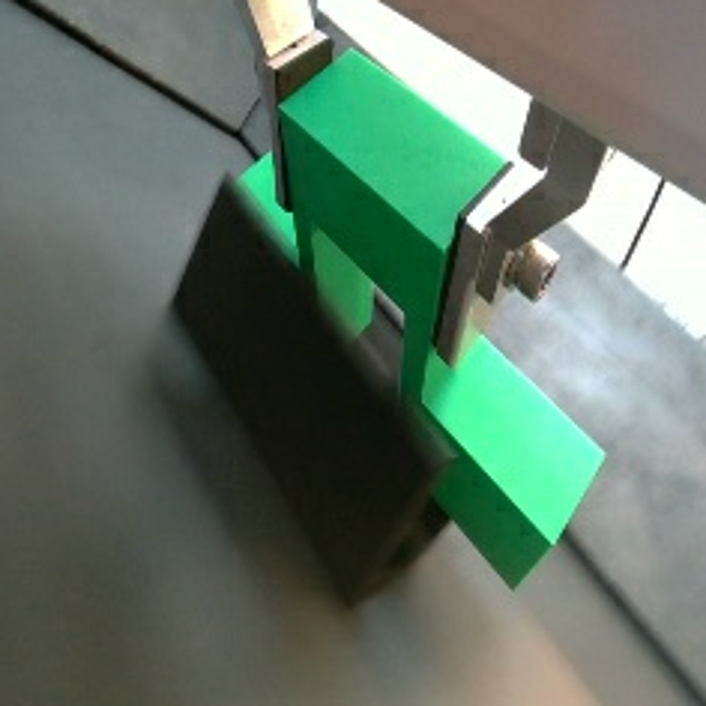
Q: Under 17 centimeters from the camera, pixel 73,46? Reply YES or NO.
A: NO.
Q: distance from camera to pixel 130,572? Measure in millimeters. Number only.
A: 105
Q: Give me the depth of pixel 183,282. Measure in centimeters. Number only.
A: 19.2
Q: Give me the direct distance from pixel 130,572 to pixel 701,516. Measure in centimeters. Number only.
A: 37.3
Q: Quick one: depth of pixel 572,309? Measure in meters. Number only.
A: 0.409
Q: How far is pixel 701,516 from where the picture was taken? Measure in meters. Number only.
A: 0.330
